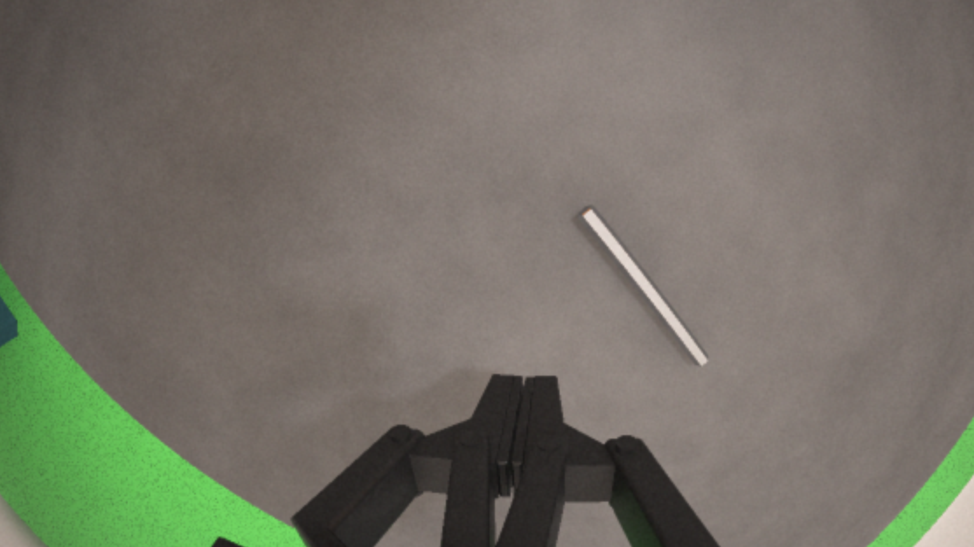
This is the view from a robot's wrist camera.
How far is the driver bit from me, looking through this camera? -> About 12.7 cm
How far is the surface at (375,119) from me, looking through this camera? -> About 10.7 cm
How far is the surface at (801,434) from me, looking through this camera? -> About 17.1 cm
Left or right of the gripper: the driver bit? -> Right
